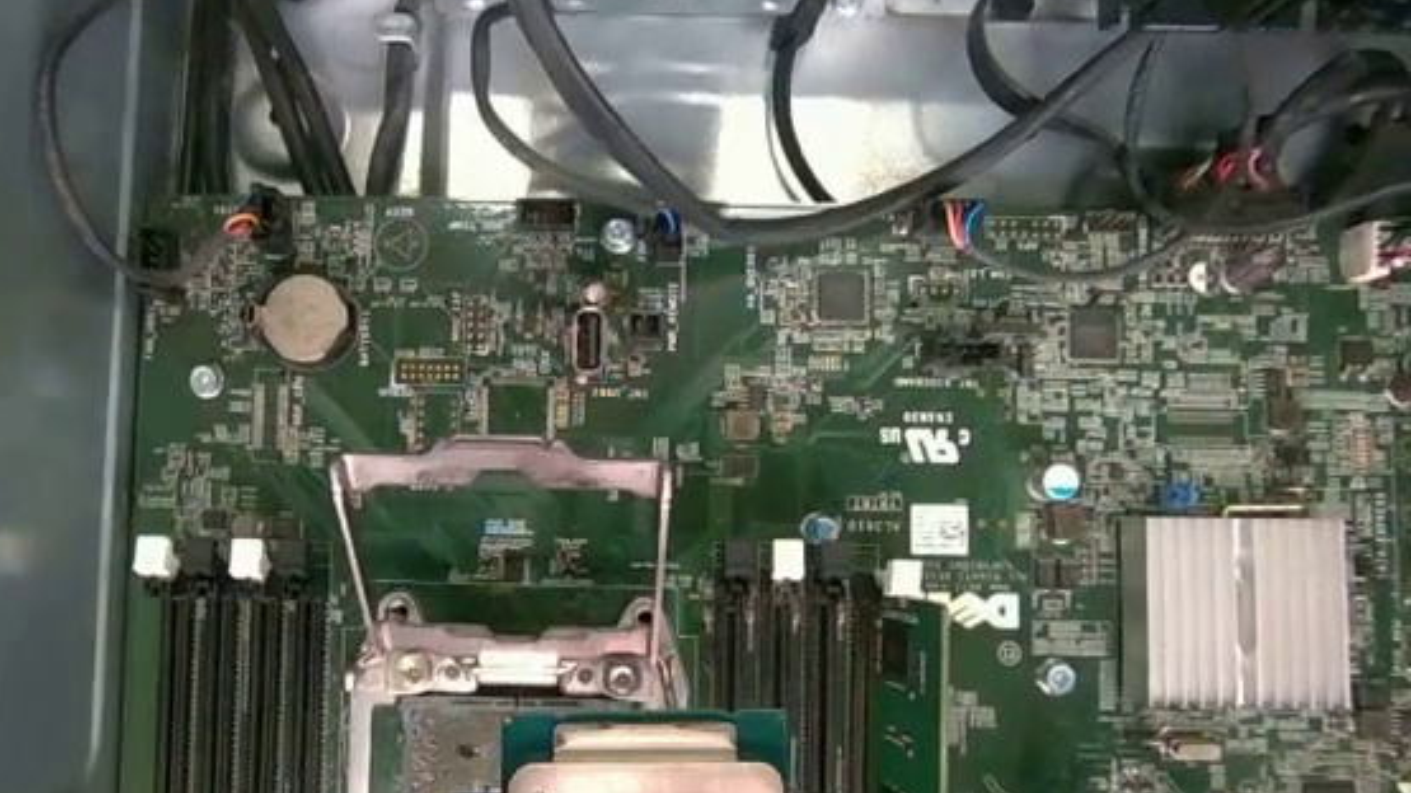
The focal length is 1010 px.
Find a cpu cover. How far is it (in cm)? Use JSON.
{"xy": [502, 471], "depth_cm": 23.0}
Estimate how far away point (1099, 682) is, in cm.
22.5
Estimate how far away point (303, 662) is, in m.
0.226
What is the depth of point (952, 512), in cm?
22.8
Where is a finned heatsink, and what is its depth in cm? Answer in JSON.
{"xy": [1234, 618], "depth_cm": 21.3}
